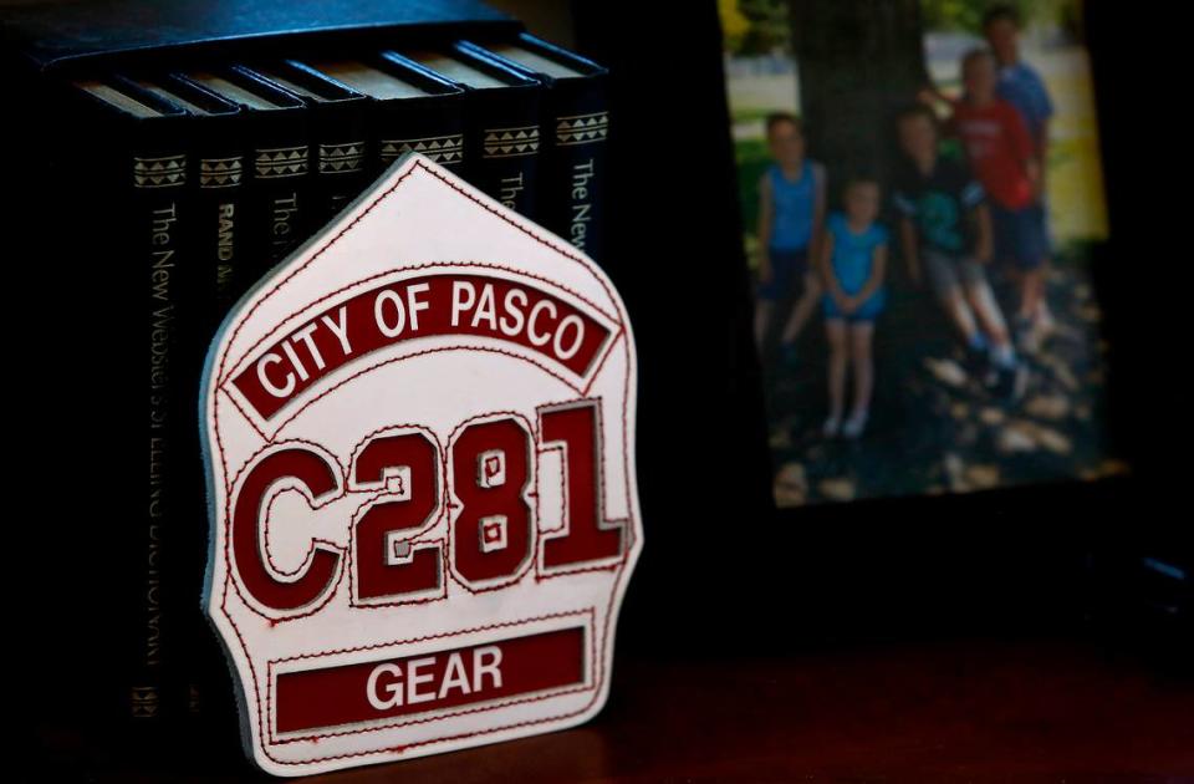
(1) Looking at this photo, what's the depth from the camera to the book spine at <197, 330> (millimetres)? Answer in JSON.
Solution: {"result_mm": 663}
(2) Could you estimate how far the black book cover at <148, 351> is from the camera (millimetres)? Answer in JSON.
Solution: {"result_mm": 661}
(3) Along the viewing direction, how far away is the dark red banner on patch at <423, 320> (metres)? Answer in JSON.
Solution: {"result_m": 0.67}
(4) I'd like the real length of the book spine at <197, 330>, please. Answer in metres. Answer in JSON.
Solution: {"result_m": 0.15}
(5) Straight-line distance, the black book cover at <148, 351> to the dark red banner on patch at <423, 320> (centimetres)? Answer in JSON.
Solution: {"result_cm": 7}
